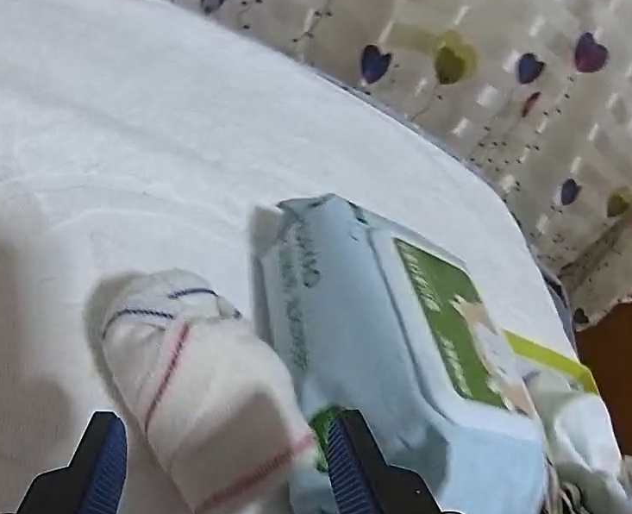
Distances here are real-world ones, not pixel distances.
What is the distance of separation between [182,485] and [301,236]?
0.384 ft

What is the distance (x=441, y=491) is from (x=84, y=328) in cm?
13.1

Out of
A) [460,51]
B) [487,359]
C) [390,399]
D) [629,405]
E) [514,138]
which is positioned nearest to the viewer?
[390,399]

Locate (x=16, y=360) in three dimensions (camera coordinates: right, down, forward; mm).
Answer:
(-96, 33, 150)

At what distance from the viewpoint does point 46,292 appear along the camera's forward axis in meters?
0.173

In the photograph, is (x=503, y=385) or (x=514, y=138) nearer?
(x=503, y=385)

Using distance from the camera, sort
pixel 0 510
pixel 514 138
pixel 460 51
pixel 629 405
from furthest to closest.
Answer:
pixel 629 405, pixel 514 138, pixel 460 51, pixel 0 510

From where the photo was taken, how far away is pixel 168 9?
1.254ft

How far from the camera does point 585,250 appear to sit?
98.7 centimetres

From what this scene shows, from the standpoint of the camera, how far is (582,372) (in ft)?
1.109

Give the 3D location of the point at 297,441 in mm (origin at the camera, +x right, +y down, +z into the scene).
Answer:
(-4, 53, 146)

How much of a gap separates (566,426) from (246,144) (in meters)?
0.253

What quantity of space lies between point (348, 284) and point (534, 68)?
0.600 meters

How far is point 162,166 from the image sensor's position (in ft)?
0.841

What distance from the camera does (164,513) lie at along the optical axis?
149mm

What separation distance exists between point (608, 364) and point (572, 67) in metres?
0.608

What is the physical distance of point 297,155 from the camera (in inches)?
13.51

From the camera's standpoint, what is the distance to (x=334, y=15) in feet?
2.028

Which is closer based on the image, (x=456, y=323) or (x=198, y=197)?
(x=456, y=323)

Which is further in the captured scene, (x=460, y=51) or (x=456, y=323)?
(x=460, y=51)

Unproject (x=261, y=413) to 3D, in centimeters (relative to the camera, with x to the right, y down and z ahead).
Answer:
(-1.5, 4.4, 14.5)

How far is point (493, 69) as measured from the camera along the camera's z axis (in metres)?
0.673

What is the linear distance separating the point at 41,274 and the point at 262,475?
10.9 cm
